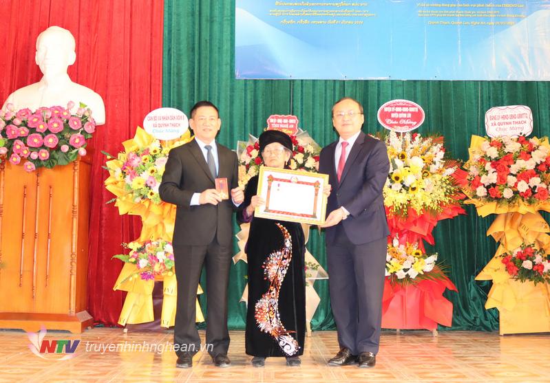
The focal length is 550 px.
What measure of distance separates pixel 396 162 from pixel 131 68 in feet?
8.45

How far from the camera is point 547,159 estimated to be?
14.3 feet

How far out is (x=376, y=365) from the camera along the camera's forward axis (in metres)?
3.34

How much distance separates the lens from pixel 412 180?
4309 millimetres

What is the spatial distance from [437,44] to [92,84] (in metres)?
3.21

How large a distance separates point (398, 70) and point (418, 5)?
0.63 meters

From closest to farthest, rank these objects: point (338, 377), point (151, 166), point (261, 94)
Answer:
point (338, 377) < point (151, 166) < point (261, 94)

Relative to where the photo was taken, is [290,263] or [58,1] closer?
[290,263]

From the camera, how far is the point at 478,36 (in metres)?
5.12

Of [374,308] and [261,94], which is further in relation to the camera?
[261,94]

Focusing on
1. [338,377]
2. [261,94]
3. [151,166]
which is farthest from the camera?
[261,94]

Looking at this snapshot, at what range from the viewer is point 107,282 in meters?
4.96

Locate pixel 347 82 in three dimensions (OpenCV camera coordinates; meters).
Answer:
(0.68, -1.03, 5.21)

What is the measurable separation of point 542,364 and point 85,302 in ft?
11.5

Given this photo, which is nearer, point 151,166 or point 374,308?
point 374,308

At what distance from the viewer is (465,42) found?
511 cm

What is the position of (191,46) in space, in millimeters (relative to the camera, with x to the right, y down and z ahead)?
(-782, -1363, 5188)

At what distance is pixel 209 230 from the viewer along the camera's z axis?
3188mm

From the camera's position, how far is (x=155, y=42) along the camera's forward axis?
5137 mm

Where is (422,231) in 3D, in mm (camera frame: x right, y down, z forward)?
(1206, 325, 4504)

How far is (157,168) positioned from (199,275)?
1.34m

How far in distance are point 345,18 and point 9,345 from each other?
386 centimetres

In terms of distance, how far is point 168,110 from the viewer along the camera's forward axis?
458 cm
